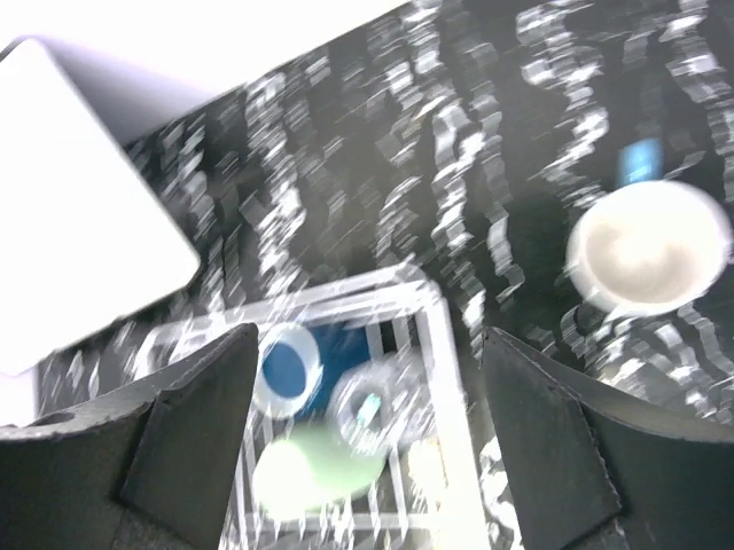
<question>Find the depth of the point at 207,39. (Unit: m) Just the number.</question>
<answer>0.51</answer>
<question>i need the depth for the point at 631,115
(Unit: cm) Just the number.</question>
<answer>38</answer>
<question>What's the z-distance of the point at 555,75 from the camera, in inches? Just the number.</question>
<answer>16</answer>
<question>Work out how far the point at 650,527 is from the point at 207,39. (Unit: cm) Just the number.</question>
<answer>59</answer>
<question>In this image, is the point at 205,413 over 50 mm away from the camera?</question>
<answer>Yes.</answer>
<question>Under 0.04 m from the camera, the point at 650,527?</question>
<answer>No.</answer>
